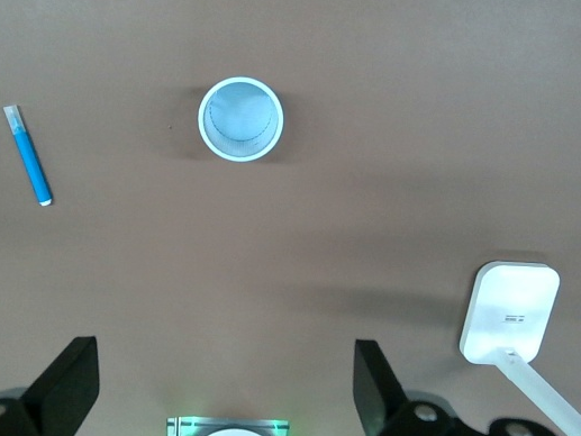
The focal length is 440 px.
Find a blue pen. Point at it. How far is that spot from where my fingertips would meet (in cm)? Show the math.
Where the fingertips would meet: at (231, 349), depth: about 16.4 cm
Blue pen: at (21, 136), depth: about 54.7 cm
Ahead = object depth - fingertip depth = 54.7 - 16.4 = 38.3 cm
Right of the fingertips: about -29.1 cm
Down from the fingertips: about -13.0 cm
Distance = sqrt(ahead^2 + right^2 + down^2) = sqrt(38.3^2 + (-29.1)^2 + (-13.0)^2) = 49.8 cm
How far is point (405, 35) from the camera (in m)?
0.54
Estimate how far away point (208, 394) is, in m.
0.68
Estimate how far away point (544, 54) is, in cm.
55.0
